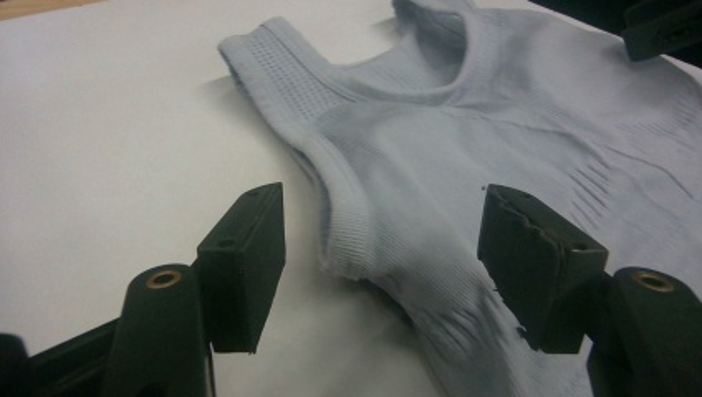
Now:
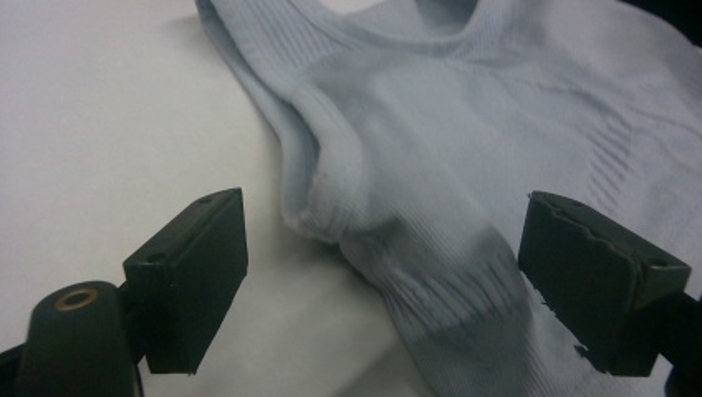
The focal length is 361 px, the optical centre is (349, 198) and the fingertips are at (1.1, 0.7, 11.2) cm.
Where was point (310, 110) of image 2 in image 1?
[320, 159]
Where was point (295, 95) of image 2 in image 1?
[306, 144]
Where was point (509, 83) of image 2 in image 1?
[498, 125]
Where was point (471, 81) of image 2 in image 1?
[464, 126]
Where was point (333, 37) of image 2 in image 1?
[340, 93]
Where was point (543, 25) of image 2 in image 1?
[528, 70]
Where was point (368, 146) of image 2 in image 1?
[372, 193]
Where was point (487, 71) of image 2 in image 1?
[479, 115]
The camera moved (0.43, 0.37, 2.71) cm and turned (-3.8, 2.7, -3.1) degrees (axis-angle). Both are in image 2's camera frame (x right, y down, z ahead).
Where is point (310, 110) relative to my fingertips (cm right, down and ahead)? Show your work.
In image 1: (320, 159)
Lens distortion: small
Without the rotation = (320, 159) rotated by (3.8, -2.7, 3.1) degrees = (305, 132)
Parallax in y = 132 - 110 = 22 px
Pixels from centre = 132 - 198 = -66 px
Depth = (focal length × move down - pixels from centre × move ahead) / parallax = (361 × 0.37 - (-66) × 2.71) / 22 = (133.57 - (-178.86)) / 22 = 312.43 / 22 = 14.2 cm
Right of the camera = (x - centre x) × depth / focal length = (310 - 349) × 14.2 / 361 = -1.5 cm
Down from the camera = (y - centre y) × depth / focal length = (110 - 198) × 14.2 / 361 = -3.5 cm
From the fingertips = (right, down, depth) - fingertips = (-1.5, -3.5, 14.2) - (1.1, 0.7, 11.2) = (-2.6, -4.2, 3.0) cm
Between the fingers? no
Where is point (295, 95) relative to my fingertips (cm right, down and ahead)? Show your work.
In image 1: (306, 144)
Lens distortion: small
Without the rotation = (306, 144) rotated by (3.8, -2.7, 3.1) degrees = (292, 116)
Parallax in y = 116 - 95 = 21 px
Pixels from centre = 116 - 198 = -82 px
Depth = (focal length × move down - pixels from centre × move ahead) / parallax = (361 × 0.37 - (-82) × 2.71) / 21 = (133.57 - (-222.22)) / 21 = 355.79 / 21 = 16.9 cm
Right of the camera = (x - centre x) × depth / focal length = (295 - 349) × 16.9 / 361 = -2.5 cm
Down from the camera = (y - centre y) × depth / focal length = (95 - 198) × 16.9 / 361 = -4.8 cm
From the fingertips = (right, down, depth) - fingertips = (-2.5, -4.8, 16.9) - (1.1, 0.7, 11.2) = (-3.6, -5.5, 5.7) cm
Between the fingers? no
